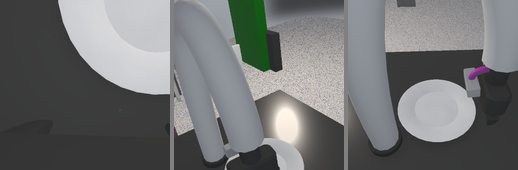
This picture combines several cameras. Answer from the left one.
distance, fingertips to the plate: 0.134 m.
